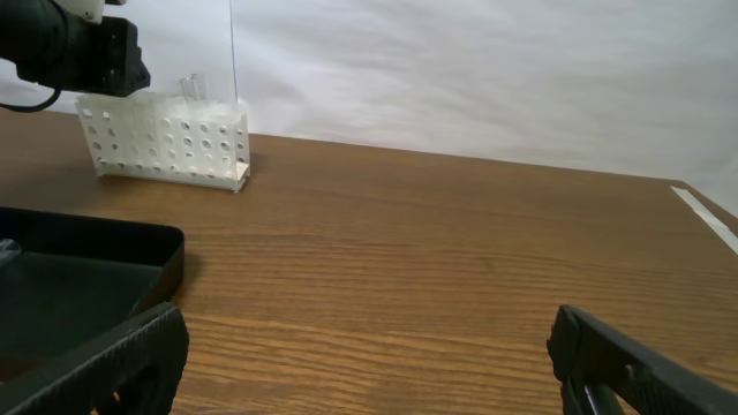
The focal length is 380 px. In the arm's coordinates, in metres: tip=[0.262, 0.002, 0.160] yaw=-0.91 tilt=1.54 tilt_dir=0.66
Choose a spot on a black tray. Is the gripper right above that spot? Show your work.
Black tray: at (96, 270)
Spot straight below the gripper: below the picture
Error right in the picture ~ -0.228 m
Error up in the picture ~ 0.186 m
Picture right, in the arm's axes = (cos(yaw), sin(yaw)) = (cos(-0.91), sin(-0.91)) = (0.614, -0.790)
Picture up, in the arm's axes = (-sin(yaw), cos(yaw)) = (0.790, 0.614)
Move = error right * picture right + error up * picture up = -0.228 * (0.614, -0.790) + 0.186 * (0.790, 0.614) = (0.007, 0.294) m
New position = tip + move = (0.262, 0.002) + (0.007, 0.294) = (0.269, 0.296) m
Distance to move = sqrt(0.007**2 + 0.294**2) = 0.294 m
Lined up (within 0.02 m)? 0.294 >= 0.02, so no
